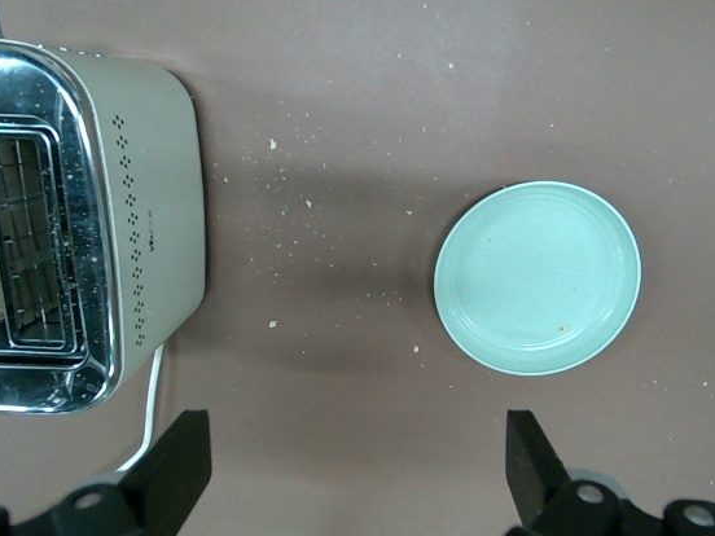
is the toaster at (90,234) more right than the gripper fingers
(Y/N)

N

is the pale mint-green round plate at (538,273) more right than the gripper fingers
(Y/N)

Y

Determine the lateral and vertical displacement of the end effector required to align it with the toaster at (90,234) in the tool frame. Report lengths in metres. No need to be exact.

0.18m to the left, 0.05m up

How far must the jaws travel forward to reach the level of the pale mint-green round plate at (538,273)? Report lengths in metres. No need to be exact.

0.34m

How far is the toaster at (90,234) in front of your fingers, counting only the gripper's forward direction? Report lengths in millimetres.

152mm

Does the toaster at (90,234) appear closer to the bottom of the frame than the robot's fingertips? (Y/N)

N

